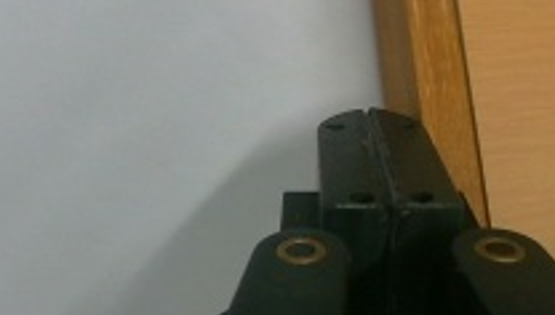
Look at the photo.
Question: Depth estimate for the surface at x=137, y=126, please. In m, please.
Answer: That's 0.111 metres.

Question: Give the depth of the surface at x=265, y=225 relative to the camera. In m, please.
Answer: Looks like 0.110 metres.

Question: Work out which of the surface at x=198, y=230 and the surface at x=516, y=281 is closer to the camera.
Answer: The surface at x=516, y=281 is in front.

